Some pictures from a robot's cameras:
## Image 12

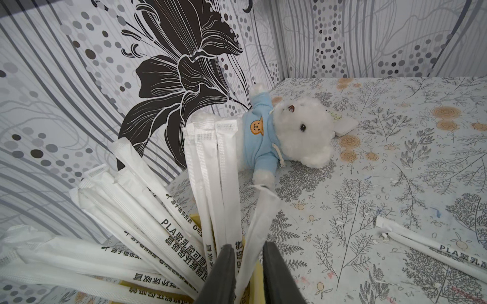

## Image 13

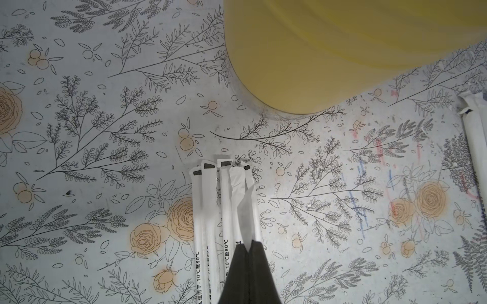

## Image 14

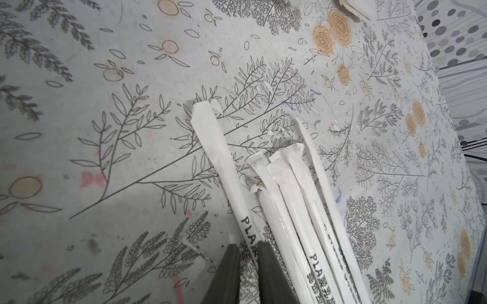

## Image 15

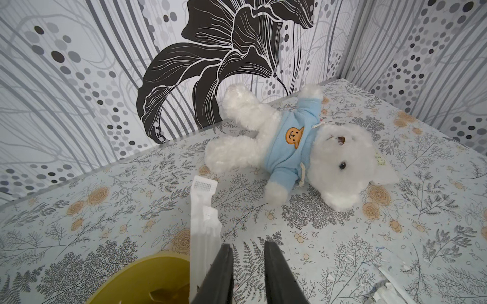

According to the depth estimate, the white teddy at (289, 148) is 30.7 cm from the camera.
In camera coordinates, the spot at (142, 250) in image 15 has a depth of 28.8 cm.
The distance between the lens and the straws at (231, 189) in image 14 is 10.0 cm.
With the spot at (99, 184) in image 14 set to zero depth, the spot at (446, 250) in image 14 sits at 16.4 cm.
